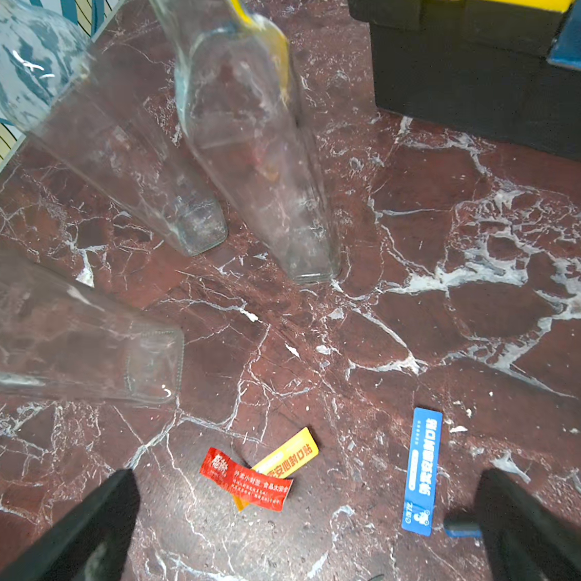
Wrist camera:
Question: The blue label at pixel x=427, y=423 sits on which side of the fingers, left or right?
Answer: Right.

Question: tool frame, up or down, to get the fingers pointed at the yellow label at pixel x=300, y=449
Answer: Down.

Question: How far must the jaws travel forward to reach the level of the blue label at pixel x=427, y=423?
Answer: 5.3 in forward.

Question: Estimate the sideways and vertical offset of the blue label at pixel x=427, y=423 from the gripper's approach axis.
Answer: 3.7 in right, 4.6 in down.

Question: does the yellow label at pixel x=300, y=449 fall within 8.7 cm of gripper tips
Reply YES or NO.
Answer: NO

